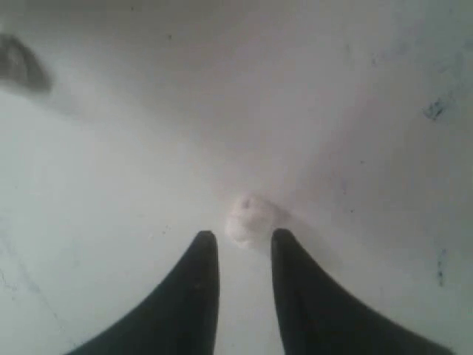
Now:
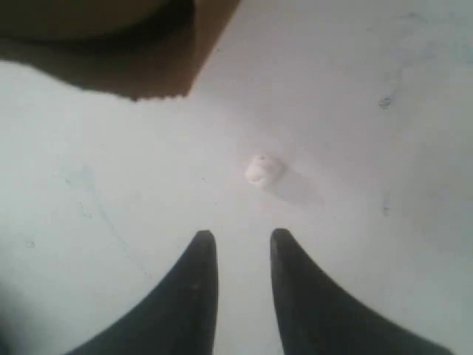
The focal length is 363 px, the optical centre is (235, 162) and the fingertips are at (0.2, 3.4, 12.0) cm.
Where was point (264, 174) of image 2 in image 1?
[250, 233]
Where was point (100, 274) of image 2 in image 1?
out of view
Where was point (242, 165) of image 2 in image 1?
[220, 214]
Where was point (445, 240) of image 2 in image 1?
out of view
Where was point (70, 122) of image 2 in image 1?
out of view
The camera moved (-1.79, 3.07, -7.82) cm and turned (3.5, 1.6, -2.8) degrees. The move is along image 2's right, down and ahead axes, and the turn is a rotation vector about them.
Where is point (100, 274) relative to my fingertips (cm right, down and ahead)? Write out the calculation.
Same point in image 1: out of view, so can't triangulate
Depth by eye ≈ 26.4 cm
Right of the camera = (x − centre x) × depth ÷ focal length = (100 − 235) × 26.4 ÷ 363 = -9.8 cm
Down from the camera = (y − centre y) × depth ÷ focal length = (274 − 162) × 26.4 ÷ 363 = 8.1 cm
From the fingertips = (right, down, depth) − fingertips = (-9.8, 8.1, 26.4) − (0.2, 3.4, 12.0) = (-10.0, 4.7, 14.4) cm
Between the fingers? no
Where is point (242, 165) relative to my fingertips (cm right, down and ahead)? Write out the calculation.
Same point in image 1: (220, 214)
Lens distortion: small
With the camera's turn undone = (220, 214) rotated by (-3.5, -1.6, 2.8) degrees = (207, 236)
Parallax in y = 236 − 165 = 71 px
Pixels from centre = 236 − 162 = 74 px
Depth = (focal length × move down − pixels from centre × move ahead) ÷ parallax = (363 × 3.07 − 74 × (-7.82)) ÷ 71 = (1114.41 − (-578.68)) ÷ 71 = 1693.09 ÷ 71 = 23.8 cm
Right of the camera = (x − centre x) × depth ÷ focal length = (242 − 235) × 23.8 ÷ 363 = 0.5 cm
Down from the camera = (y − centre y) × depth ÷ focal length = (165 − 162) × 23.8 ÷ 363 = 0.2 cm
From the fingertips = (right, down, depth) − fingertips = (0.5, 0.2, 23.8) − (0.2, 3.4, 12.0) = (0.3, -3.2, 11.8) cm
Between the fingers? no
